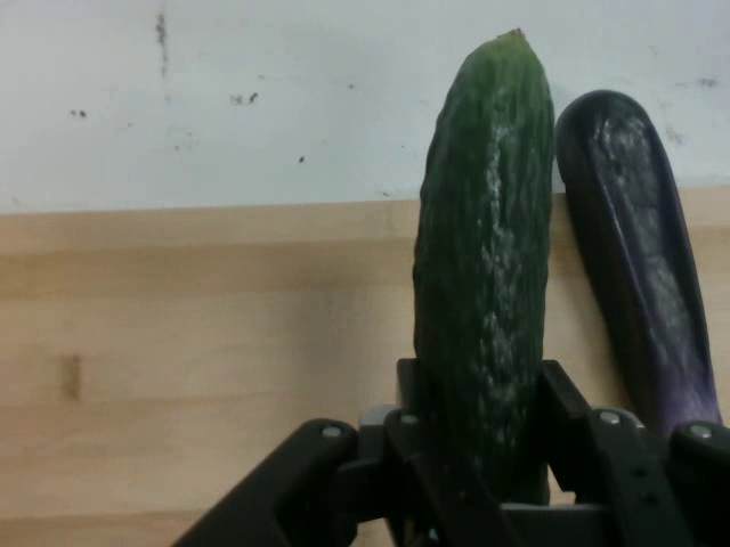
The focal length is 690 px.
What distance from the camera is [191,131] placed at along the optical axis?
360 mm

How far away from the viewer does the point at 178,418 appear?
1.009ft

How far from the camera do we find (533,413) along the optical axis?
0.160 metres

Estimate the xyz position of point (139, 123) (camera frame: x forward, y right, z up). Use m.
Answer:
(0.359, -0.117, 0.077)

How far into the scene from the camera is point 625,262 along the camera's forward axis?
0.311 m

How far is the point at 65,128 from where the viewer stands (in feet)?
1.169

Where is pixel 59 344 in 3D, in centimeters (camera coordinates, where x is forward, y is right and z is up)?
(31.5, -13.8, -3.3)

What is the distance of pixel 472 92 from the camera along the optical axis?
6.41 inches

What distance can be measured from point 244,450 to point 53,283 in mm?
119

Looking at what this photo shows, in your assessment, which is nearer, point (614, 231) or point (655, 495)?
point (655, 495)

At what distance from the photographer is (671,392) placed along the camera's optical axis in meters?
0.295

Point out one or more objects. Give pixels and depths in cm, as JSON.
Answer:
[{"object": "cucumber", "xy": [485, 229], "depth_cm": 15.7}, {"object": "eggplant", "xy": [639, 252], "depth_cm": 31.0}]

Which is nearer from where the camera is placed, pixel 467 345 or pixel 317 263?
pixel 467 345

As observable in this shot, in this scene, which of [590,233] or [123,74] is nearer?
[590,233]

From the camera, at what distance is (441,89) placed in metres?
0.374

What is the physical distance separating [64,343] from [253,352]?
8.5 cm

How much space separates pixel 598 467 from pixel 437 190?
74 mm

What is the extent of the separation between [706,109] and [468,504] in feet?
1.135
